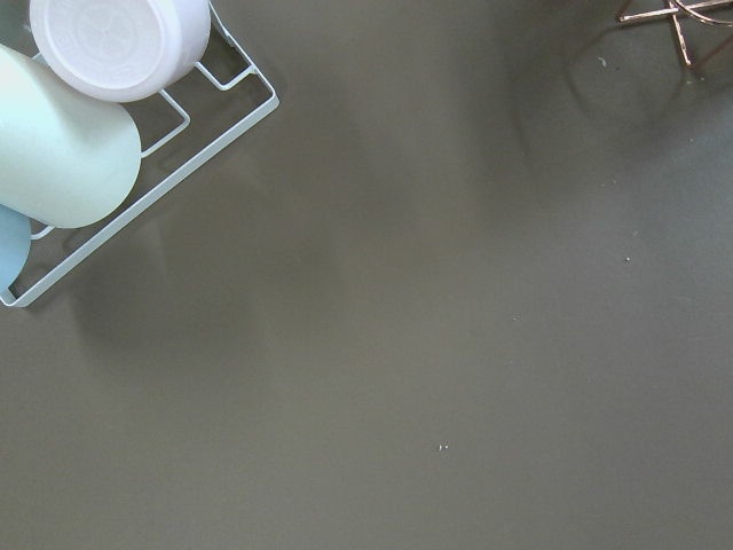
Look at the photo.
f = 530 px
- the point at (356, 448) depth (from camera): 34.7 cm.
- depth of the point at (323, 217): 36.2 cm.
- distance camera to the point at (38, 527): 34.7 cm.
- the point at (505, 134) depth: 36.5 cm.
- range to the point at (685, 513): 33.9 cm.
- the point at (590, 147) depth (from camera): 36.2 cm.
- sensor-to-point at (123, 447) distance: 35.1 cm.
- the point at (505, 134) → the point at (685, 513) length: 27.3 cm.
